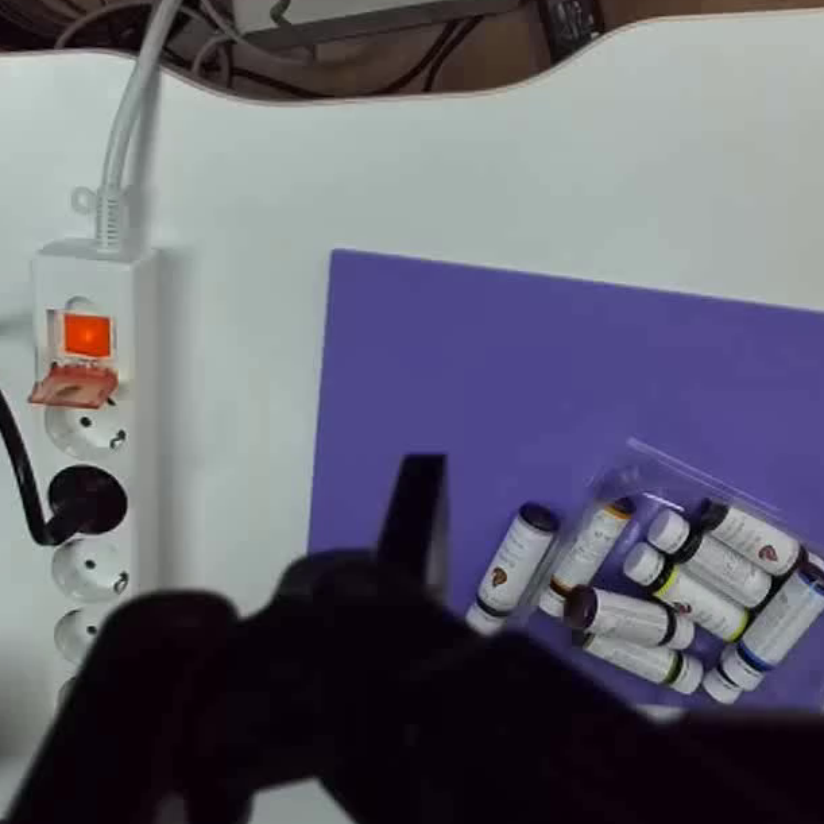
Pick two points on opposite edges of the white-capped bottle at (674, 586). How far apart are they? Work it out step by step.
True span ~ 7.9 cm
Opposite edges: (627, 555), (743, 632)
Span in pixels = sqrt((743 - 627)**2 + (632 - 555)**2) = 139 px
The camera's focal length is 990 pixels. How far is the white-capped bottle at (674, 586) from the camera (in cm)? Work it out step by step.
Depth = focal length * true span / span in pixels = 990 * 7.9 / 139 = 56.3 cm
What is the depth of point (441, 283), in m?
0.514
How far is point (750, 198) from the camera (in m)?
0.508
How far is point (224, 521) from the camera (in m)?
0.556
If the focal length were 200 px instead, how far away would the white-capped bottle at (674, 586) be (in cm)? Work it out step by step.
Depth = focal length * true span / span in pixels = 200 * 7.9 / 139 = 11.4 cm
